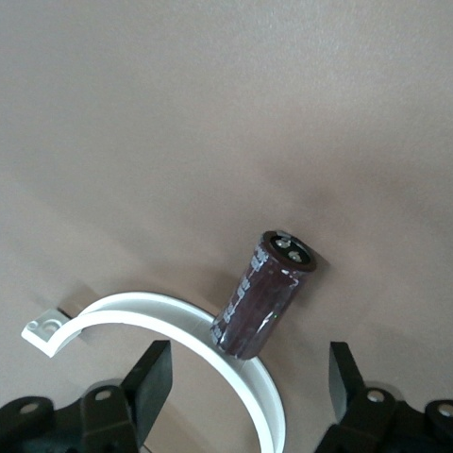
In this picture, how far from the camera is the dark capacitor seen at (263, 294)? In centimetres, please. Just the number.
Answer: 16.6
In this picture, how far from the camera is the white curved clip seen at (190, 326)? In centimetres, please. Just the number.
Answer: 19.8
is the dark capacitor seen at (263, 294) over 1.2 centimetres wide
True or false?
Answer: True
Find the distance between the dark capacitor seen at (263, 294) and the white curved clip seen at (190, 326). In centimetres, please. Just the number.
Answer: 5.6
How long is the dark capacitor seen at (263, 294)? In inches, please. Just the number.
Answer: 2.6
